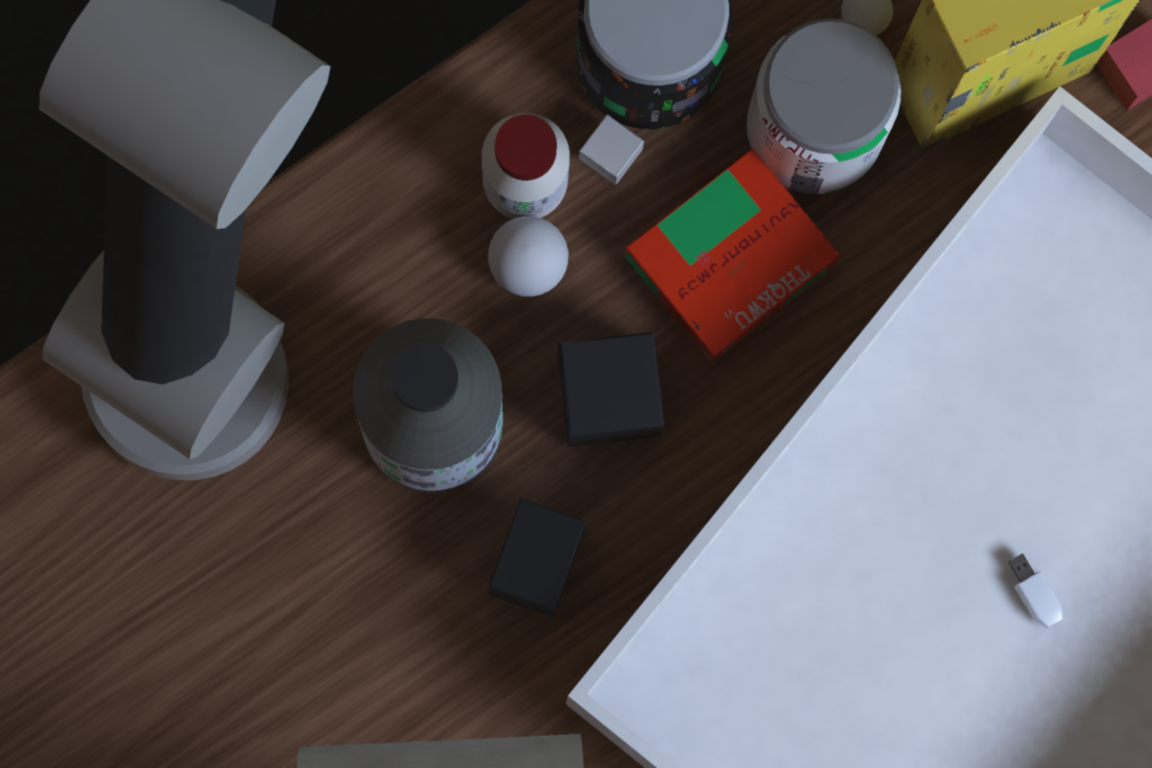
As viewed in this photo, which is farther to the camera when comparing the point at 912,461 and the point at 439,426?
the point at 912,461

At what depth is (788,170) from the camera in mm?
1926

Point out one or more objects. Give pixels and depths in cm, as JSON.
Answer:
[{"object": "bottle", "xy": [525, 165], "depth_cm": 188.3}, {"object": "ball", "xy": [868, 13], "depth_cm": 196.0}]

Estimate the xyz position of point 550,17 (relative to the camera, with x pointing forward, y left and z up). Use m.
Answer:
(1.982, 0.013, 0.185)

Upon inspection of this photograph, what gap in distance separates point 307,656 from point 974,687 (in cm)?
33.0

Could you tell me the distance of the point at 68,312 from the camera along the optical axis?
5.856 ft

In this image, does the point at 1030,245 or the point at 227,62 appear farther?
the point at 1030,245

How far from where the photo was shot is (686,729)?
193.3cm

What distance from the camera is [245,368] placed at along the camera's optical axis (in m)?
1.794

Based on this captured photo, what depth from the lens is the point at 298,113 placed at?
151.1 centimetres

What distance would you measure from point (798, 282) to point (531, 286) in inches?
5.20

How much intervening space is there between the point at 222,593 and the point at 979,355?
1.295 feet

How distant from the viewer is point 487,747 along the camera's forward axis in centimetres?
149.9

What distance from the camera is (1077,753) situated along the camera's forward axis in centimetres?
193.4

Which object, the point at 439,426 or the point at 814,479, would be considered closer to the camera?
the point at 439,426

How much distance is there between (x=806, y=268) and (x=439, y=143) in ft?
0.643

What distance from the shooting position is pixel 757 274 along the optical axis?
1940mm

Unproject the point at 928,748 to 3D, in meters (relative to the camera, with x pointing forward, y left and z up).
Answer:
(1.933, -0.174, -0.180)
